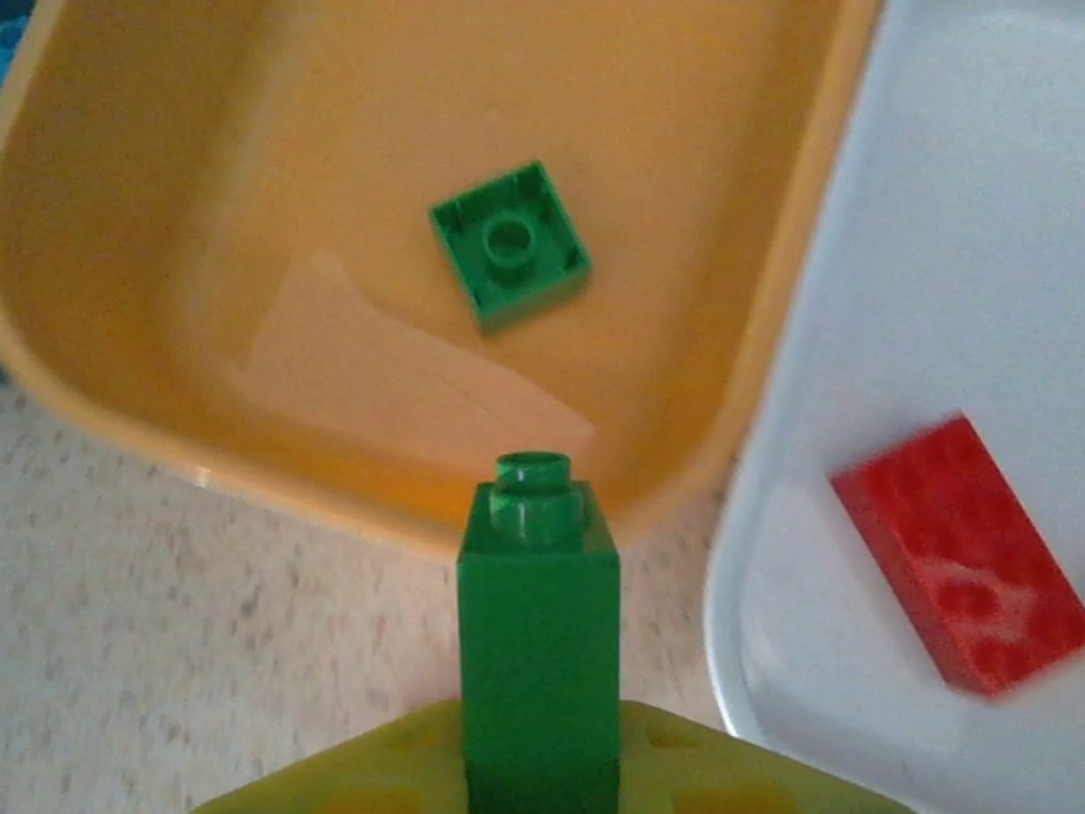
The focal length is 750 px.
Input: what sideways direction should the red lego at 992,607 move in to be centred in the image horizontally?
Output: left
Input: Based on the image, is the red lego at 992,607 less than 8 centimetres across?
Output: yes
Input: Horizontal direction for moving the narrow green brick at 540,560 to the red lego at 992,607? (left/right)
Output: right
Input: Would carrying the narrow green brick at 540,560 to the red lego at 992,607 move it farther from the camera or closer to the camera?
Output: farther
